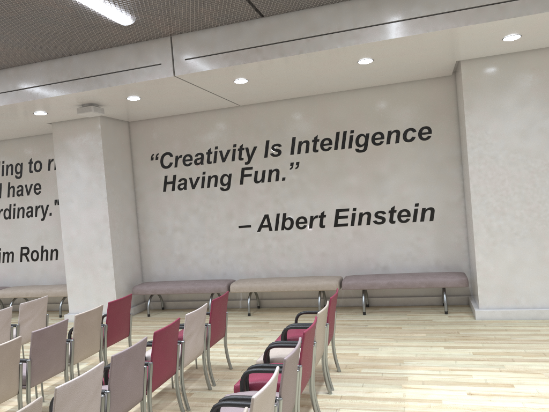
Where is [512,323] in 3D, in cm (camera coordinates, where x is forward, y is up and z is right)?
(617, -152, 309)

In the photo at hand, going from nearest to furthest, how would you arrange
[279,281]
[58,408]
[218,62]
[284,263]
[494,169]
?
1. [58,408]
2. [218,62]
3. [494,169]
4. [279,281]
5. [284,263]

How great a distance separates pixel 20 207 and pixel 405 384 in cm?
839

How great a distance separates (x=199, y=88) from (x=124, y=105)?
1440 millimetres

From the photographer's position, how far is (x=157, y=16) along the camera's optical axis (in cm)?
529

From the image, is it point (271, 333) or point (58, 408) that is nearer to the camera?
point (58, 408)

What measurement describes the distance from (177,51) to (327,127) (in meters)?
2.90

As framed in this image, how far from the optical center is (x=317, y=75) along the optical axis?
6.55 meters

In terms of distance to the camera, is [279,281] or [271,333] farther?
[279,281]

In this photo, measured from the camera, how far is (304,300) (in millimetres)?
8003

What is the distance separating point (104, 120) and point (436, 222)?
5.76m

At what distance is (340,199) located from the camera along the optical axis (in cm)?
781

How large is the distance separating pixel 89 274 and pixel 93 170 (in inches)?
70.7

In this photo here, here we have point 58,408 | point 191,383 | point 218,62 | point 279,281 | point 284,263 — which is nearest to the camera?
point 58,408

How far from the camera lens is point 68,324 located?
8195mm

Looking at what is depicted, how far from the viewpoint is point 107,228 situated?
8.11m

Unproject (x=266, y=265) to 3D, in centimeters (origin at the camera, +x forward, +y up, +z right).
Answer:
(823, -102, -14)

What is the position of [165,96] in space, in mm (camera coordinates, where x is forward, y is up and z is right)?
(7006, 1622, -1600)

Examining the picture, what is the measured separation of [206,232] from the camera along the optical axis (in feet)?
28.0

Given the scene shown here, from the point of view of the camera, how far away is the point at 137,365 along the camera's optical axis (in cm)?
360

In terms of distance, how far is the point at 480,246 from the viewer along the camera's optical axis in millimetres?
6449

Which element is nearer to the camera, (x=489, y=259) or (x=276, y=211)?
(x=489, y=259)

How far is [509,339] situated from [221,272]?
4.73 m
